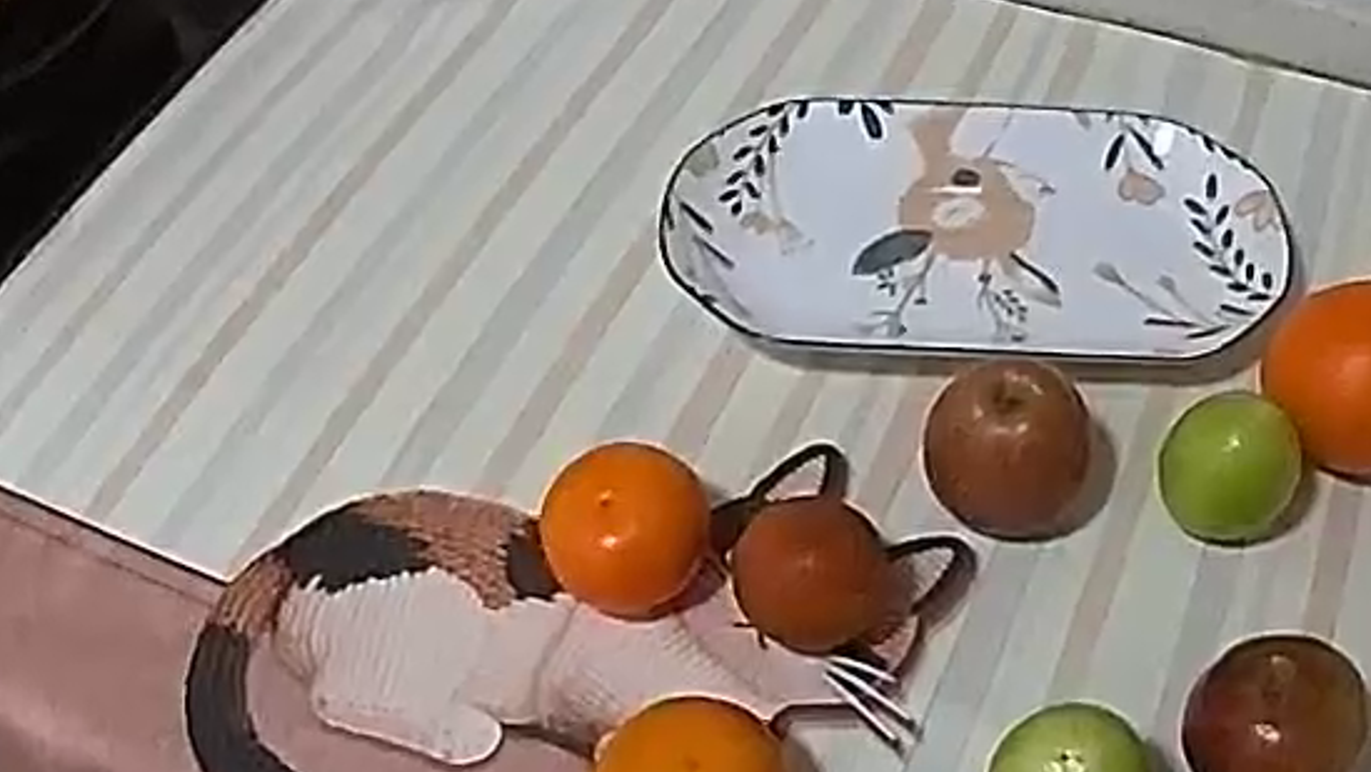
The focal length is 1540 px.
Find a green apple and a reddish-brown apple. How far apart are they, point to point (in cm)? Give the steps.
Green apple: at (1229, 468), depth ≈ 56.4 cm
Reddish-brown apple: at (1005, 448), depth ≈ 56.0 cm
Gap in the image plane ≈ 8.5 cm
Depth gap = 56.4 - 56.0 = 0.4 cm
Total distance = √(gap in the image plane² + depth gap²) = √(8.5² + 0.4²) = 8.5 cm
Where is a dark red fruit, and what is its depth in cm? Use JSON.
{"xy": [812, 573], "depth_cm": 53.2}
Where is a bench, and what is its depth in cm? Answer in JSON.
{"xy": [463, 168], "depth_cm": 72.5}
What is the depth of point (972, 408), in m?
0.563
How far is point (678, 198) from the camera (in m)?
0.670
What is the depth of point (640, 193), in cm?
71.3
